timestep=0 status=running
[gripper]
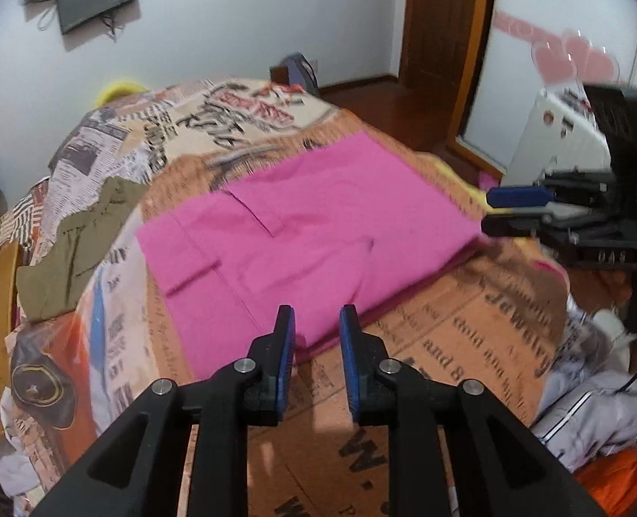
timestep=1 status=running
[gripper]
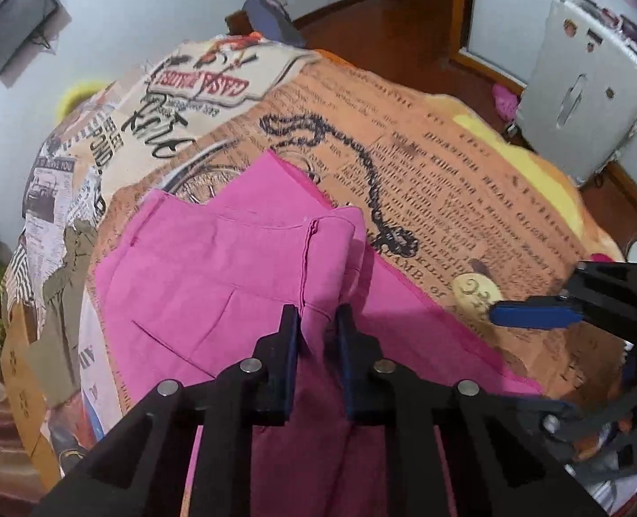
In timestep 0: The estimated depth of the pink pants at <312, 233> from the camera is two hundred twenty-five millimetres.
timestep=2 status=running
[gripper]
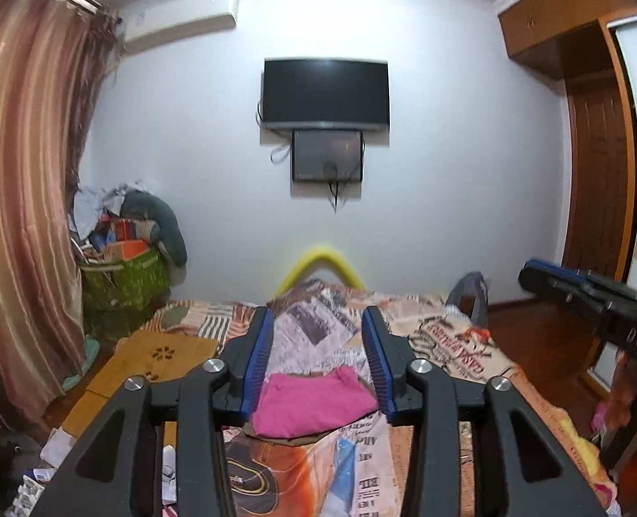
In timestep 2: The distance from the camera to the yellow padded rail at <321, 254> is one thousand six hundred sixty millimetres.
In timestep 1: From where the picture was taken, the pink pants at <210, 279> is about one hundred forty-six millimetres away.
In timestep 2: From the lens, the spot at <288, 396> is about five hundred thirty-nine millimetres away.
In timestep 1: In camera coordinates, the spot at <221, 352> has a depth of one hundred twenty-five millimetres.
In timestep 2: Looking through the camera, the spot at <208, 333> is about nine hundred twenty-three millimetres away.
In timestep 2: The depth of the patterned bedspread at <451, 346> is seven hundred millimetres.
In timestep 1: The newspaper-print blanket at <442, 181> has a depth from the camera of two hundred eight millimetres.
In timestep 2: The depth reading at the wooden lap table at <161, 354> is seven hundred twenty millimetres.
